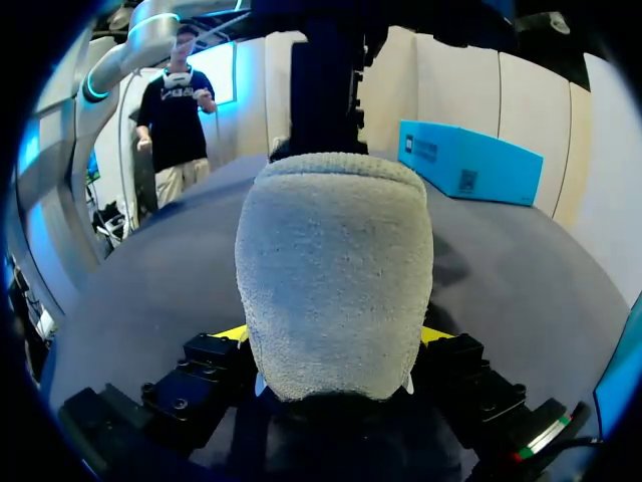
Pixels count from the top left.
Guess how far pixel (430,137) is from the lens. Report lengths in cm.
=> Maybe 40.0 cm.
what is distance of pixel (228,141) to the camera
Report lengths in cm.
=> 162.0 cm from the camera.
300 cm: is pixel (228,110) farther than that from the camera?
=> No.
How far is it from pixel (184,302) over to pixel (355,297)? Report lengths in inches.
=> That's roughly 7.2 in.
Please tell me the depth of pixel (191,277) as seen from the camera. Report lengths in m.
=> The depth is 0.186 m.
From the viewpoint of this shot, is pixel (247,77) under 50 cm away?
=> No.
